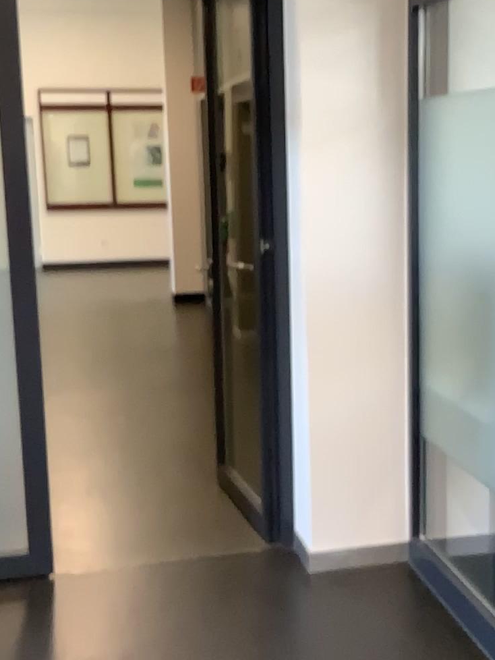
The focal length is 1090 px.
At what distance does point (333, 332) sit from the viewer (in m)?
3.97

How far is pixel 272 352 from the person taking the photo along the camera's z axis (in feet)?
14.2

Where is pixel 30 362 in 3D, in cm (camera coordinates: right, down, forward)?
(-78, 12, 399)

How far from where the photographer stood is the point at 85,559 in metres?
4.27

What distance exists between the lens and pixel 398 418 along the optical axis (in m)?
4.06

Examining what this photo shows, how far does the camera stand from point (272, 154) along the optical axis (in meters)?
4.12

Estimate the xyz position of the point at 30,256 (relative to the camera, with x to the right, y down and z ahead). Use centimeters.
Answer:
(-79, -27, 400)

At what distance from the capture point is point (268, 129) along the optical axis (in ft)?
13.6

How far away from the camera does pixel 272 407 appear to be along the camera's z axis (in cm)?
434

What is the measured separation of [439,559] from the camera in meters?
3.82

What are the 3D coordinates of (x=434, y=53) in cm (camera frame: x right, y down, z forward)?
(68, -100, 389)

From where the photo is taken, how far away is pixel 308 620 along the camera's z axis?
3668mm
